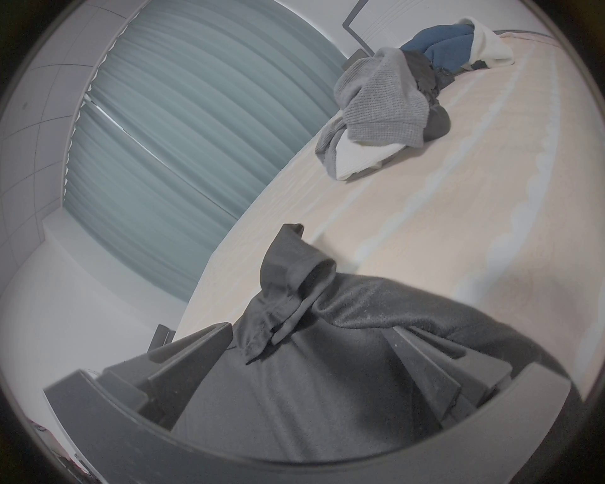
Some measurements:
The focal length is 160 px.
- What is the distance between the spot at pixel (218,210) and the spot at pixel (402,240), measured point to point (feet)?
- 5.3 ft
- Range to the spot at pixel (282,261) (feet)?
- 0.4 ft
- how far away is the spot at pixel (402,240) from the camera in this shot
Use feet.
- 0.4 ft
